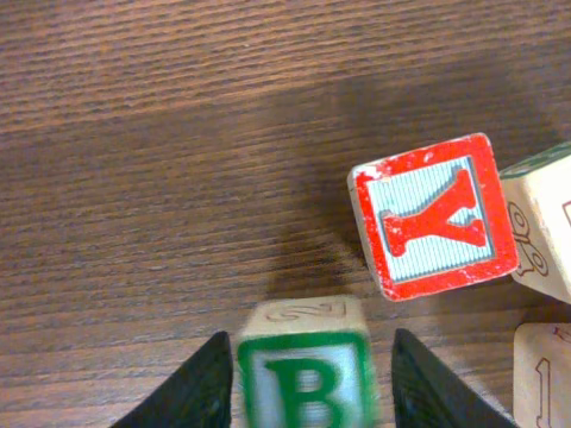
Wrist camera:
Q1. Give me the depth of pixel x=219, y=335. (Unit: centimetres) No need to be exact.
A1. ~9 centimetres

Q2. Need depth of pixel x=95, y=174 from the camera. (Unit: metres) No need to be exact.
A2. ~0.12 metres

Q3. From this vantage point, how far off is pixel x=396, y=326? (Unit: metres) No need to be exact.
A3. ~0.11 metres

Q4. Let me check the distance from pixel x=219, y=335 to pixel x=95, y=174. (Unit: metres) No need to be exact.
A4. ~0.07 metres

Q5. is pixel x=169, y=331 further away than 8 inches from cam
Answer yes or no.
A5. no

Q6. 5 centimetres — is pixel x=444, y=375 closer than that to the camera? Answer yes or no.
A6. no

